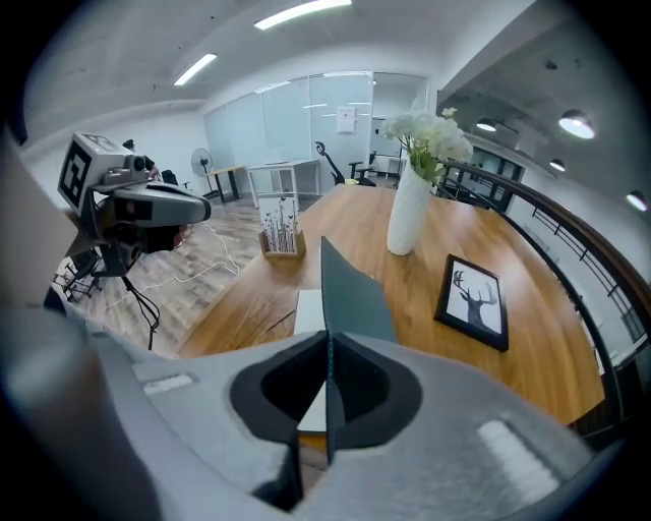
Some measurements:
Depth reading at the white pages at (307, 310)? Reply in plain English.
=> I'd say 24.7 cm.
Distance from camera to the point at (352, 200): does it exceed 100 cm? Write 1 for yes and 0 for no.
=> 0
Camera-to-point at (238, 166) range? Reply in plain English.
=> 328.8 cm or so.
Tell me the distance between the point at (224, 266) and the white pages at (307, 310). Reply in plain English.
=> Close to 168.4 cm.
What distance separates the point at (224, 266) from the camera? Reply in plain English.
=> 150.9 cm from the camera.
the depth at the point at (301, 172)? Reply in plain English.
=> Close to 304.5 cm.
